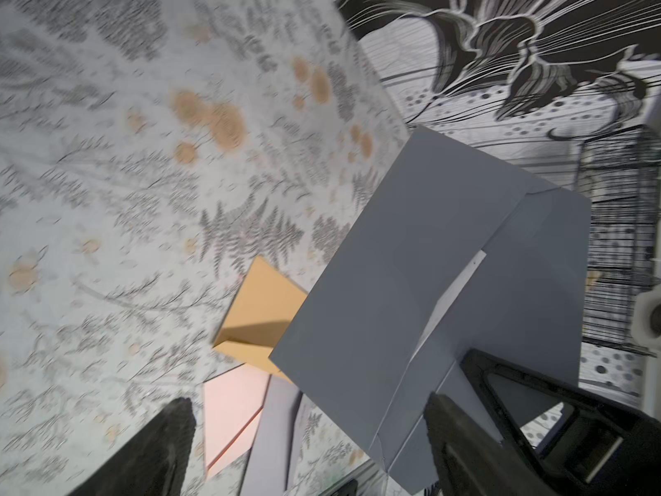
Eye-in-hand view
The axial distance from the jaws to the grey envelope at x=455, y=202 is 136 mm.
Getting the TCP in line with the grey envelope at x=455, y=202 takes 111 mm right and 24 mm up.
